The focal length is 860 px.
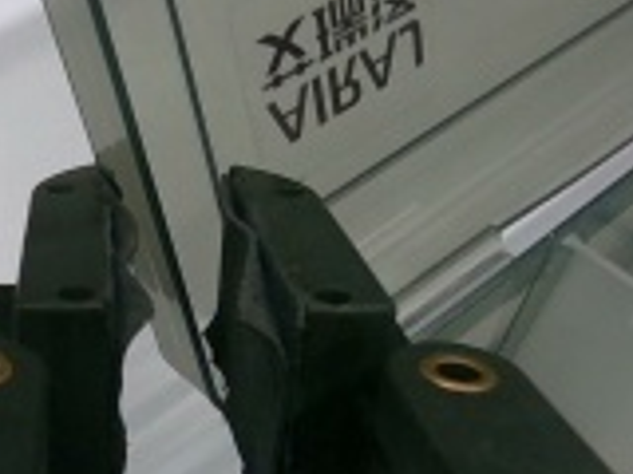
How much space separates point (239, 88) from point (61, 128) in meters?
0.100

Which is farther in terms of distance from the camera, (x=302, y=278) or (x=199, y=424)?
(x=199, y=424)

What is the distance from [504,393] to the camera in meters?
0.077

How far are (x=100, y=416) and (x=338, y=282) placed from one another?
0.026 m

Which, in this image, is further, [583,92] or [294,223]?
[583,92]

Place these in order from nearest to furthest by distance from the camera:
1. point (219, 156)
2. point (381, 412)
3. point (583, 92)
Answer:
point (381, 412)
point (219, 156)
point (583, 92)

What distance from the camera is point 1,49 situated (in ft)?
0.655

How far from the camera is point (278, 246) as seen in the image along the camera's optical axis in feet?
0.295

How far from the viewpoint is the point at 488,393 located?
0.077m

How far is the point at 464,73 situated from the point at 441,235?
0.071 feet

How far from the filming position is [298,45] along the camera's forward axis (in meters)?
0.100

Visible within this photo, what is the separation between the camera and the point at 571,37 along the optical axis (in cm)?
12.9

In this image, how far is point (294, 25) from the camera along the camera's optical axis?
0.099 meters

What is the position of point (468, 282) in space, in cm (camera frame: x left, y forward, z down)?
(-1.9, 12.2, 0.6)

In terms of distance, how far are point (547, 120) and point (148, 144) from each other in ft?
0.201

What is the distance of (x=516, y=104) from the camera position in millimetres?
125

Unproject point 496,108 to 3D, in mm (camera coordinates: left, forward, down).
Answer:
(-23, 123, -17)

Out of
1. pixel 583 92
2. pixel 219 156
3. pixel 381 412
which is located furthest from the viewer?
pixel 583 92

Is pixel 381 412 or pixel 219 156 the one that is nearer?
pixel 381 412

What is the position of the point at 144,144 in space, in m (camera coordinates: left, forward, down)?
(0.019, 0.094, -0.010)

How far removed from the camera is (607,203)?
0.128 meters

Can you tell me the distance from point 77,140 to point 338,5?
3.85 inches
